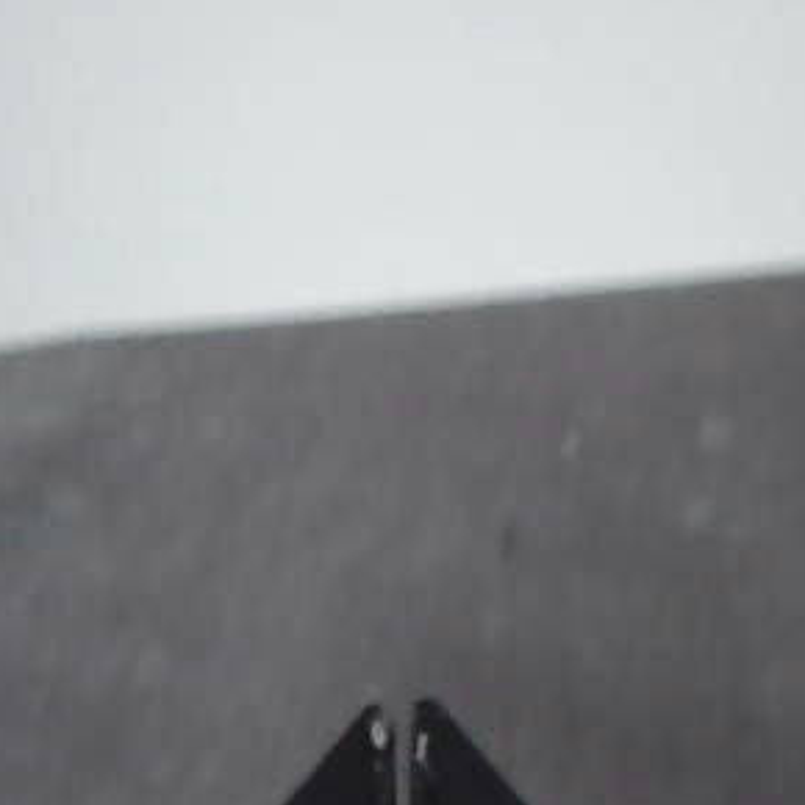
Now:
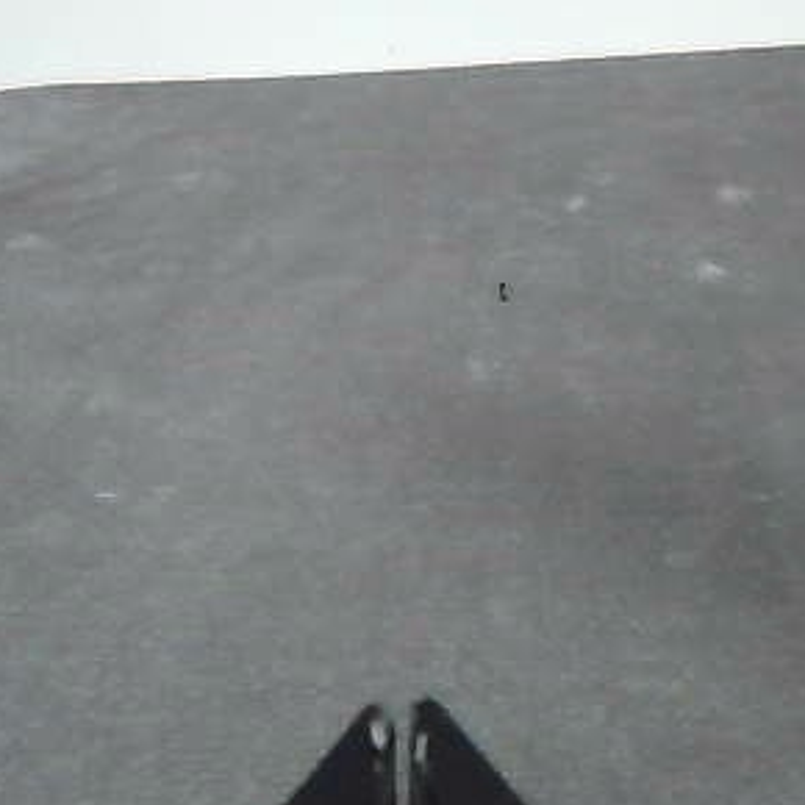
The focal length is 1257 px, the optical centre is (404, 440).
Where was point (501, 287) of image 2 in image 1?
[506, 537]
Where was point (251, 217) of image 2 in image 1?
[273, 470]
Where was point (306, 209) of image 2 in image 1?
[324, 459]
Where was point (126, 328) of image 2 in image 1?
[166, 593]
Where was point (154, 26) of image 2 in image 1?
[175, 280]
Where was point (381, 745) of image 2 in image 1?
on the gripper
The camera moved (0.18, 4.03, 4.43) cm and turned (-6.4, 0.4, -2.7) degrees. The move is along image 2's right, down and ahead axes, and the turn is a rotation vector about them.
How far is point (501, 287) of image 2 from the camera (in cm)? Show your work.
In image 1: (506, 537)
Lens distortion: small
With the camera's turn undone = (506, 537) rotated by (6.4, -0.4, 2.7) degrees = (496, 401)
Disparity in y = 401 - 287 = 114 px
Pixels from centre = 401 - 440 = -39 px
Depth = (focal length * move down - pixels from centre * move ahead) / disparity = (1257 * 4.03 - (-39) * 4.43) / 114 = (5065.71 - (-172.77)) / 114 = 5238.48 / 114 = 46.0 cm
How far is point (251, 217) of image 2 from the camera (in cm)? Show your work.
In image 1: (273, 470)
Lens distortion: small
With the camera's turn undone = (273, 470) rotated by (6.4, -0.4, 2.7) degrees = (266, 323)
Disparity in y = 323 - 217 = 106 px
Pixels from centre = 323 - 440 = -117 px
Depth = (focal length * move down - pixels from centre * move ahead) / disparity = (1257 * 4.03 - (-117) * 4.43) / 106 = (5065.71 - (-518.31)) / 106 = 5584.02 / 106 = 52.7 cm
